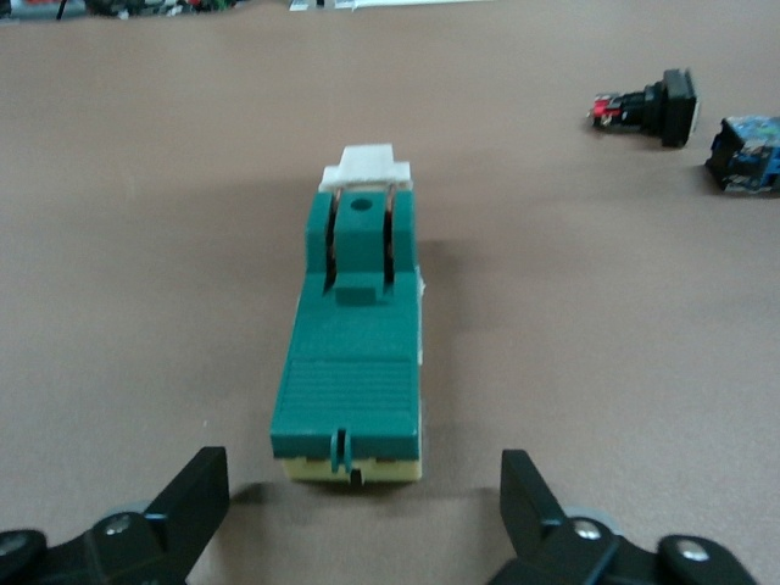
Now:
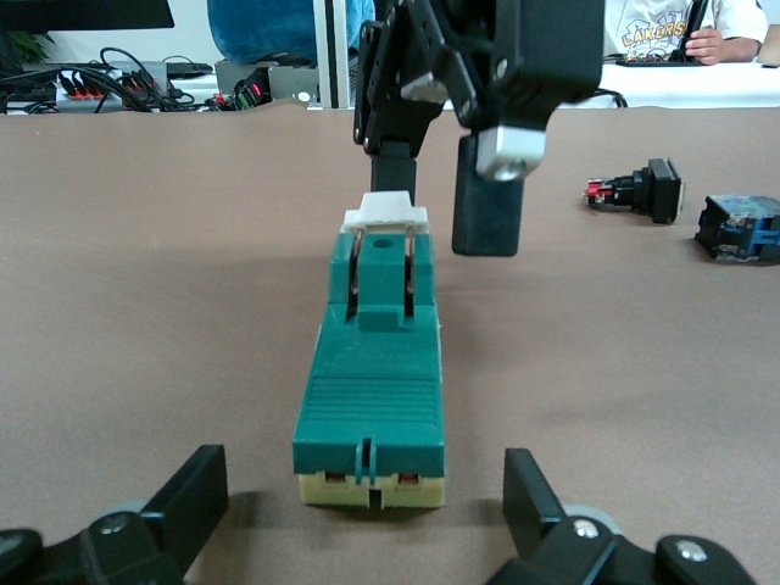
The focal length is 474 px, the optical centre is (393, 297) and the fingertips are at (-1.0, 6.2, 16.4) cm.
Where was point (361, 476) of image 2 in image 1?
[337, 464]
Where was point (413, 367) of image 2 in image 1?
[390, 347]
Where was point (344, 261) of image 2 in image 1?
[320, 227]
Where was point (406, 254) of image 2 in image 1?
[386, 212]
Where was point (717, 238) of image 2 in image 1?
[728, 167]
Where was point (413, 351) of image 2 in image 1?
[391, 328]
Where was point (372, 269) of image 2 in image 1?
[349, 236]
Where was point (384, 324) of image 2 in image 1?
[362, 298]
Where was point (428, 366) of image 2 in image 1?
[405, 345]
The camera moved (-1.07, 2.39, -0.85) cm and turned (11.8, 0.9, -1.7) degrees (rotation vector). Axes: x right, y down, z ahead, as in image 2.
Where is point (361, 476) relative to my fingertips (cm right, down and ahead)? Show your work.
Same point in image 1: (337, 464)
Lens distortion: small
With the camera's turn undone = (337, 464) rotated by (-11.8, -0.9, 1.7) degrees = (316, 583)
Parallax in y = 583 - 476 = 107 px
Pixels from centre = 583 - 297 = 286 px
Depth = (focal length · move down - pixels from centre · move ahead) / parallax = (474 · 2.39 - 286 · (-0.85)) / 107 = (1132.86 - (-243.1)) / 107 = 1375.96 / 107 = 12.9 cm
Right of the camera = (x - centre x) · depth / focal length = (361 - 393) · 12.9 / 474 = -0.9 cm
Down from the camera = (y - centre y) · depth / focal length = (476 - 297) · 12.9 / 474 = 4.9 cm
Offset = (right, down, depth) - fingertips = (-0.9, 4.9, 12.9) - (-1.0, 6.2, 16.4) = (0.1, -1.3, -3.5) cm
Between the fingers? maybe
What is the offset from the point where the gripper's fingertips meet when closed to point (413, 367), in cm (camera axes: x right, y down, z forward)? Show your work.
Same point in image 1: (390, 347)
Lens distortion: small
With the camera's turn undone = (390, 347) rotated by (-11.8, -0.9, 1.7) degrees = (379, 449)
Parallax in y = 449 - 367 = 82 px
Pixels from centre = 449 - 297 = 152 px
Depth = (focal length · move down - pixels from centre · move ahead) / parallax = (474 · 2.39 - 152 · (-0.85)) / 82 = (1132.86 - (-129.2)) / 82 = 1262.06 / 82 = 15.4 cm
Right of the camera = (x - centre x) · depth / focal length = (413 - 393) · 15.4 / 474 = 0.6 cm
Down from the camera = (y - centre y) · depth / focal length = (367 - 297) · 15.4 / 474 = 2.3 cm
Offset = (right, down, depth) - fingertips = (0.6, 2.3, 15.4) - (-1.0, 6.2, 16.4) = (1.6, -3.9, -1.0) cm
Between the fingers? no
